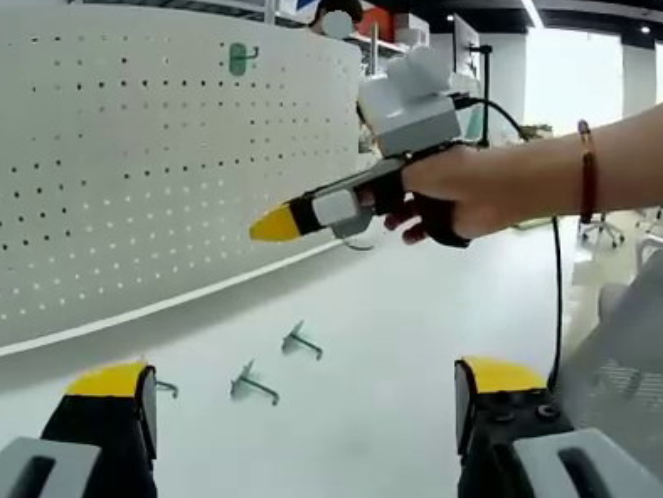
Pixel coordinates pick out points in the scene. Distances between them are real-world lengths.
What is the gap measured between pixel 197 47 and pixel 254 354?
0.359 meters

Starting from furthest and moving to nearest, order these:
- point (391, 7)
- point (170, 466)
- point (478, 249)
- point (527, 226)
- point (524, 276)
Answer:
point (391, 7), point (527, 226), point (478, 249), point (524, 276), point (170, 466)

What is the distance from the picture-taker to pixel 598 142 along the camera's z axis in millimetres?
173

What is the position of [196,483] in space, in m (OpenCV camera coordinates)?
(-0.094, 0.181, 0.211)

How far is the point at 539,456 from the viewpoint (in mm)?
57

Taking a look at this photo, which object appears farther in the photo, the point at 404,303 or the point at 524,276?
the point at 524,276

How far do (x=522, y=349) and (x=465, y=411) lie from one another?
1.164ft

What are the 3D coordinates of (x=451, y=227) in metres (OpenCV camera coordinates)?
(0.094, -0.014, 0.268)

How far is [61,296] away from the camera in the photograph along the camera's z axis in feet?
1.034

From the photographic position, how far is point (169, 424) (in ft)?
0.849

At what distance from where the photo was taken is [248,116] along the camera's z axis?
44.2 centimetres

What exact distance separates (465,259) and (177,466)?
564 mm

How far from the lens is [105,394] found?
0.083m

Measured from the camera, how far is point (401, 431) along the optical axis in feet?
0.917

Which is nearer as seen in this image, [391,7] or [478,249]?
[478,249]

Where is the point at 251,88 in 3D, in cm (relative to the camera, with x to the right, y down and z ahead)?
(-10.5, -21.2, 42.9)

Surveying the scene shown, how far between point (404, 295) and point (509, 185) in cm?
30.8

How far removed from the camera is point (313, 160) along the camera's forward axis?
56.5cm

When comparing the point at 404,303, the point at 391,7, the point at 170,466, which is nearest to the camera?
the point at 170,466

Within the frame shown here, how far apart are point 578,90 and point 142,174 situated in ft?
19.772

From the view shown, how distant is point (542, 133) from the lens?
331.2 cm

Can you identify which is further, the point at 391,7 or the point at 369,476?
the point at 391,7

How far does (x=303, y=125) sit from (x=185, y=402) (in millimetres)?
420
